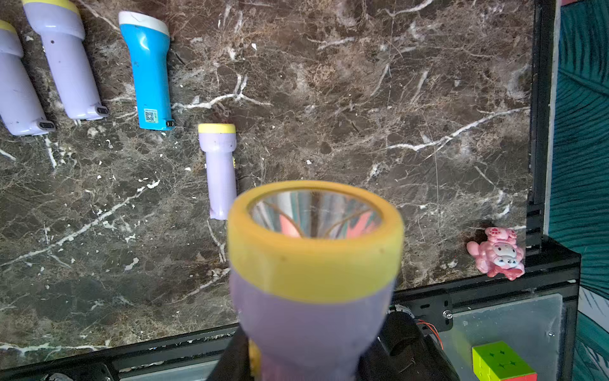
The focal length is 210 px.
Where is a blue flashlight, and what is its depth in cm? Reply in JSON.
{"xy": [144, 30], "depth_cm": 23.7}
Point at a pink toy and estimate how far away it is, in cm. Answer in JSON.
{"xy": [498, 254], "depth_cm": 30.6}
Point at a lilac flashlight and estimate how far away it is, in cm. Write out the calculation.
Location: (216, 135)
Edge pixels: (216, 123), (221, 219)
Apparent size = sqrt((221 - 216)**2 + (219 - 123)**2) = 96 px
Real size ~ 11.8 cm
Distance from the camera = focal length * real size / apparent size = 210 * 11.8 / 96 = 25.8 cm
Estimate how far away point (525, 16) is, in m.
0.273
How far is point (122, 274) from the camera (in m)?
0.350
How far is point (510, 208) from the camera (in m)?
0.330
